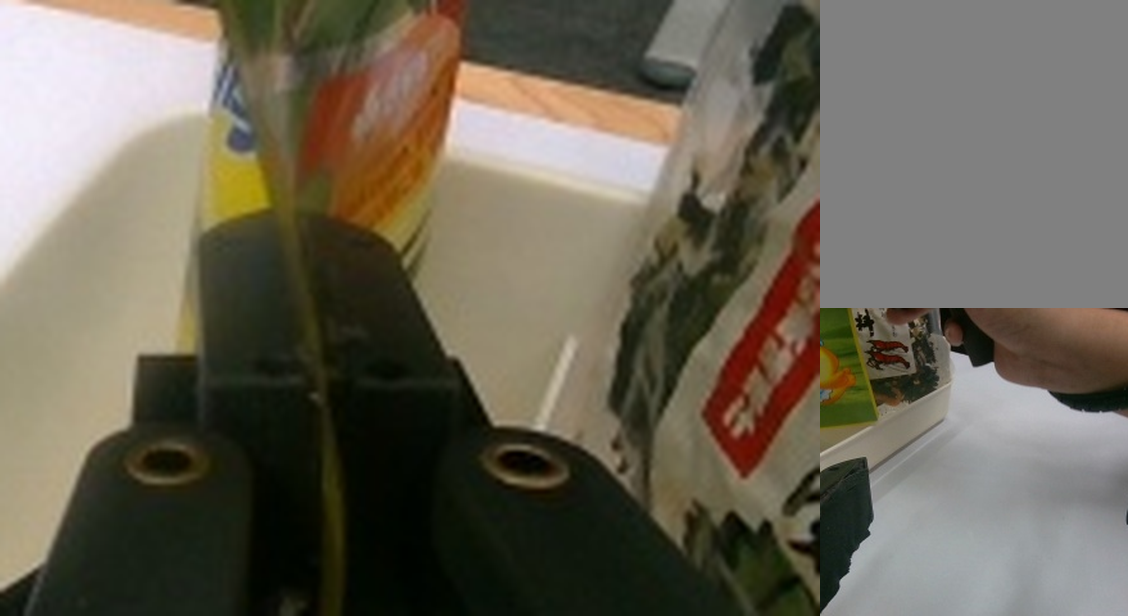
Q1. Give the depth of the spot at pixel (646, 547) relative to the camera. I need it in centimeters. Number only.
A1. 7.0

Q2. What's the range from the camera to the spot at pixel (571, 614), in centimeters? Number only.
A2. 6.3

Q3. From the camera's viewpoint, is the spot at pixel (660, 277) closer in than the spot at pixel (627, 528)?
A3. No

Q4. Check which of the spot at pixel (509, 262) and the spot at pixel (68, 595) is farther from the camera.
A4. spot at pixel (509, 262)

